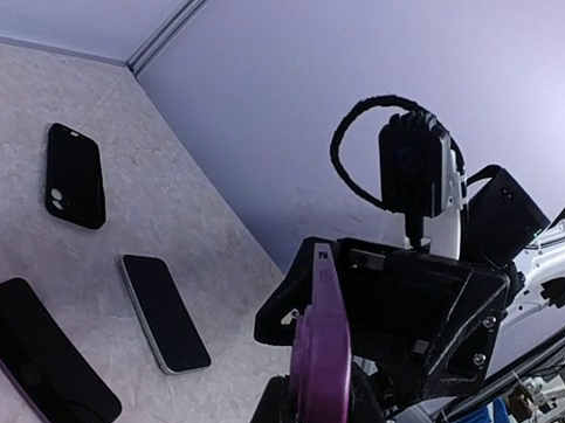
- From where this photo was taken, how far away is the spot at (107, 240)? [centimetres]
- 44.6 cm
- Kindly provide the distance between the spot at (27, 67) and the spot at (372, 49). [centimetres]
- 58.9 cm
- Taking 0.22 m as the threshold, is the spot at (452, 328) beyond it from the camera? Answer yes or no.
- no
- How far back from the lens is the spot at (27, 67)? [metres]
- 0.497 m
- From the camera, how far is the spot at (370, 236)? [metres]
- 0.772 m
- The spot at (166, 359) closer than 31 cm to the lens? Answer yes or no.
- no
